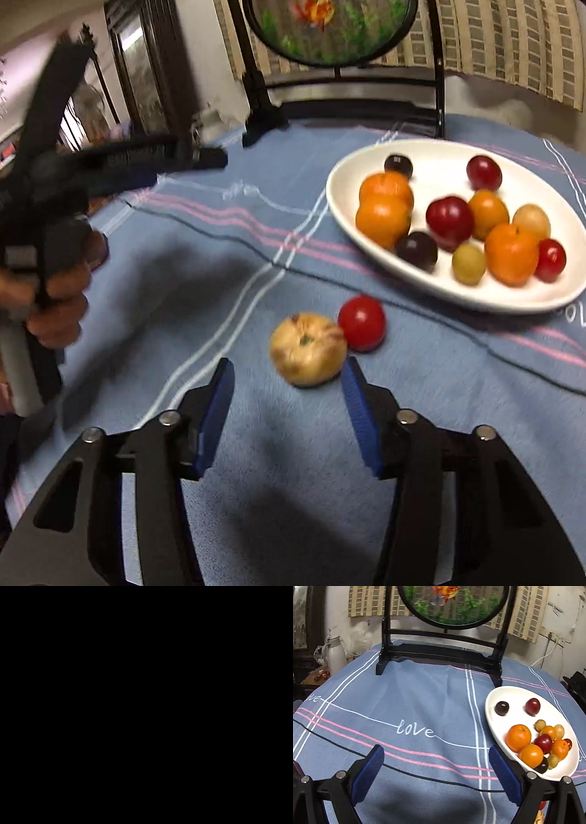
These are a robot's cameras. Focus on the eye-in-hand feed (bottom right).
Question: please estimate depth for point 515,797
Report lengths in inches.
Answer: around 2.4 inches

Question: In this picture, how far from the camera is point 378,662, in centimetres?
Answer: around 35.1 centimetres

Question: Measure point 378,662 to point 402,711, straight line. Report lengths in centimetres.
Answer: around 18.9 centimetres

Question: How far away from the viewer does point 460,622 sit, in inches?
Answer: around 13.3 inches

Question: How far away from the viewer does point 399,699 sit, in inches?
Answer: around 11.0 inches

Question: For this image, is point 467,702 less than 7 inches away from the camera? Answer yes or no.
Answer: no

